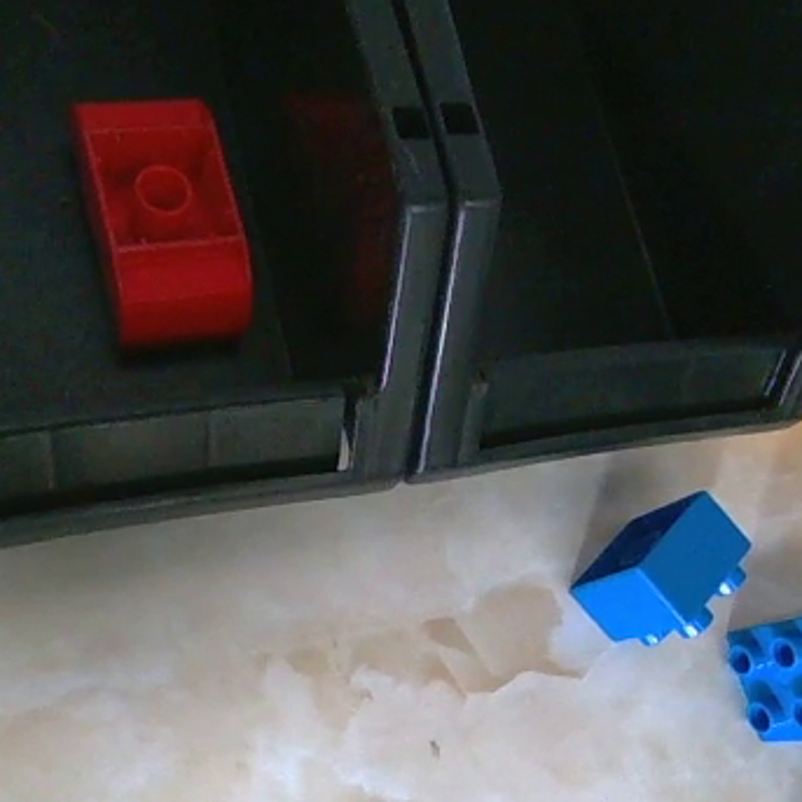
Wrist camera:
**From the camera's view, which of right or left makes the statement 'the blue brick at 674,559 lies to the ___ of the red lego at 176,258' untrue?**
Left.

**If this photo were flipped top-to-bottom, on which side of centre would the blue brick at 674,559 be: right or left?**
Right.

